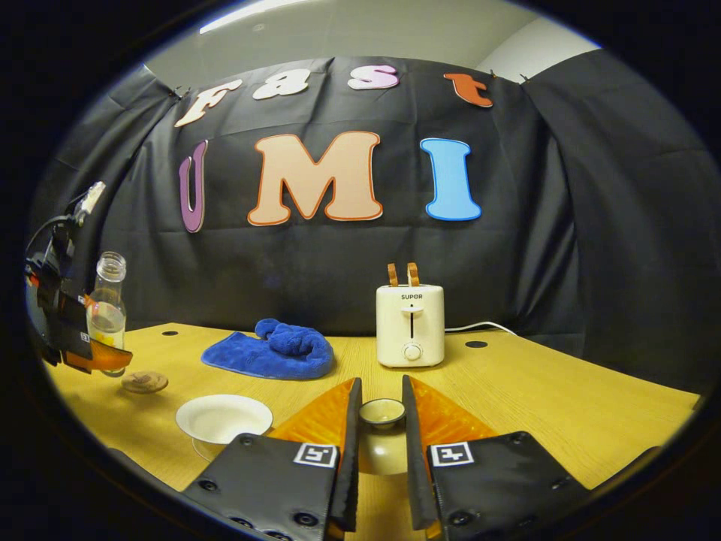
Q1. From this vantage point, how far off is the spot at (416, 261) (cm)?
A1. 69.0 centimetres

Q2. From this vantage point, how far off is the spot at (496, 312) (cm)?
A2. 64.6 centimetres

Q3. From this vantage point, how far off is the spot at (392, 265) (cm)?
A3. 58.3 centimetres

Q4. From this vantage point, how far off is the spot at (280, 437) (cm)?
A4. 7.1 centimetres

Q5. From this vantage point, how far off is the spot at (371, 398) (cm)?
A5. 32.9 centimetres

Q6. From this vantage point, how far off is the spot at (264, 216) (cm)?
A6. 68.9 centimetres

